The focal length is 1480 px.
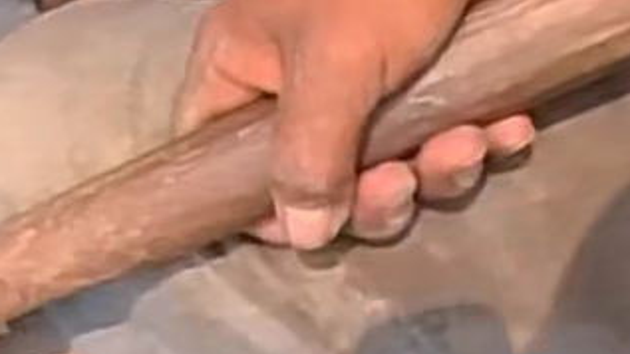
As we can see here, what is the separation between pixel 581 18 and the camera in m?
0.41

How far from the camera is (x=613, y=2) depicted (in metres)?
0.41

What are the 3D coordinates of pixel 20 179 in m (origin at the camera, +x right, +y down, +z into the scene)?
(-0.096, 0.001, 0.479)

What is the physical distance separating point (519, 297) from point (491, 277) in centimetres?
1.0

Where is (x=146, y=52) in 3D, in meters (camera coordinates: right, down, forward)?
(-0.055, -0.041, 0.482)

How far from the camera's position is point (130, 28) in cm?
49.7

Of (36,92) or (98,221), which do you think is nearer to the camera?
(98,221)

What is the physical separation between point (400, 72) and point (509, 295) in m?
0.09

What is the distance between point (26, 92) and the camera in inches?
18.90

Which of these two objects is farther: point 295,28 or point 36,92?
point 36,92

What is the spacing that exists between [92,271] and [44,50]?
0.09 meters

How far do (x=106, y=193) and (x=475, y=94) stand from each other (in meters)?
0.11

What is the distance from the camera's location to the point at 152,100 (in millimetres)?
469

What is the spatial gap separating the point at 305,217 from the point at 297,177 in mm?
19

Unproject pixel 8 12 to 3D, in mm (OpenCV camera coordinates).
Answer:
(-431, -231, 2061)

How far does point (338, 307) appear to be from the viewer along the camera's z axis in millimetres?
454

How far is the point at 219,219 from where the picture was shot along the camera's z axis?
43.3 cm

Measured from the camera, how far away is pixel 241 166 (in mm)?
426

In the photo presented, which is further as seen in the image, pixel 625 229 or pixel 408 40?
pixel 625 229

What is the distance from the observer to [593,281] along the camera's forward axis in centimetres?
44.4
